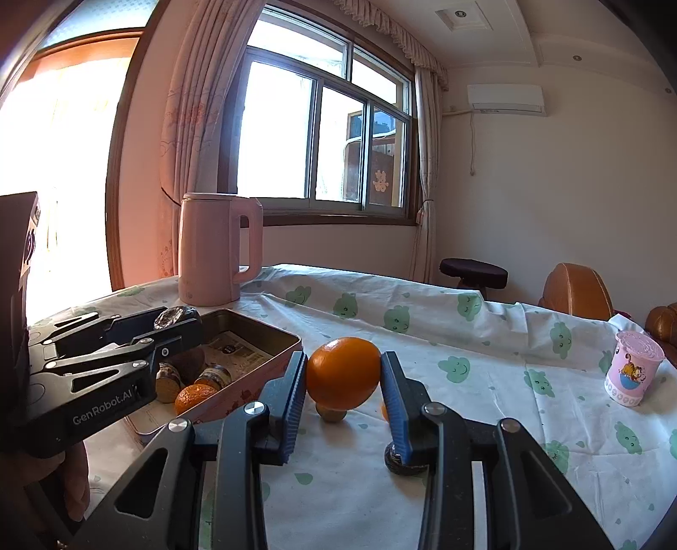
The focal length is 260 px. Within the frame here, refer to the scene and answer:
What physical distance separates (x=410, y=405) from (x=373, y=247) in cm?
194.7

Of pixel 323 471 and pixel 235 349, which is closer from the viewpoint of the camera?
pixel 323 471

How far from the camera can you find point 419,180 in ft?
7.153

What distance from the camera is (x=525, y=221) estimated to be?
185.1 centimetres

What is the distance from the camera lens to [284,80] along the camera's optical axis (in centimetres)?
117.1

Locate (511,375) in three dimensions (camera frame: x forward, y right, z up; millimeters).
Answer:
(282, 229, -113)

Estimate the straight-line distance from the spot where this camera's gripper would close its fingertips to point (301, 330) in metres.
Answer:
0.259

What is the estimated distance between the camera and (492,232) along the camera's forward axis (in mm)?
2095

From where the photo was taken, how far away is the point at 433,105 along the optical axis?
190.4 cm

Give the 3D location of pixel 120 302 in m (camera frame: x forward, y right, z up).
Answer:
(0.374, -0.434, -0.022)

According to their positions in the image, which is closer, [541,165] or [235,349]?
[235,349]

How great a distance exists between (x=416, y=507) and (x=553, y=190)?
255.5 cm

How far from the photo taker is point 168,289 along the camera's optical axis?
480 mm

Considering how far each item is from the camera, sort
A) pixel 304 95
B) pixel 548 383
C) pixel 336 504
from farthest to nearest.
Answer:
pixel 304 95
pixel 548 383
pixel 336 504

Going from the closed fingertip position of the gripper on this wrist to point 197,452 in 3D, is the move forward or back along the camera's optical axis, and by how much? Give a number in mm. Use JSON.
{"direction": "back", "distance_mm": 69}

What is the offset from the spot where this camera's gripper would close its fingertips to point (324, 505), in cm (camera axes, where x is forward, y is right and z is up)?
(0.5, -1.3, -11.1)

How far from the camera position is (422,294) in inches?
16.81

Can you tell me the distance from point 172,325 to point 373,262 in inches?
75.91

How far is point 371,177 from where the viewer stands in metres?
1.882

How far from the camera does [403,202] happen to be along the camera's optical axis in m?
2.235

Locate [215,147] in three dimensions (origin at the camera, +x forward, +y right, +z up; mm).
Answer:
(961, -582, 663)

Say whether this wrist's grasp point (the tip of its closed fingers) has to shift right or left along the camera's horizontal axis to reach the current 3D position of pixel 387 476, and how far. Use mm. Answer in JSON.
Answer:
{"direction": "right", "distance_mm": 34}

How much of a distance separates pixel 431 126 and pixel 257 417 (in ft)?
8.443

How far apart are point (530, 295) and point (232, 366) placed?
2.493 metres

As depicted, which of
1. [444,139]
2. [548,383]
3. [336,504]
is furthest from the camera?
[444,139]

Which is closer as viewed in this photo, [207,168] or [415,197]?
[207,168]

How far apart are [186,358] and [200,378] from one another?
43 millimetres
